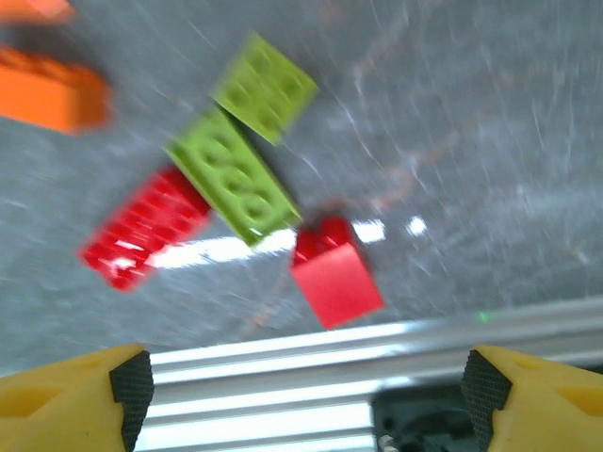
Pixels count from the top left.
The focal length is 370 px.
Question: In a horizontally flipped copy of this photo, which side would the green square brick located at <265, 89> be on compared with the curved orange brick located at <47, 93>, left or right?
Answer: left

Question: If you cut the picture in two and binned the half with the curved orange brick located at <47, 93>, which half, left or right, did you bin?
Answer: left

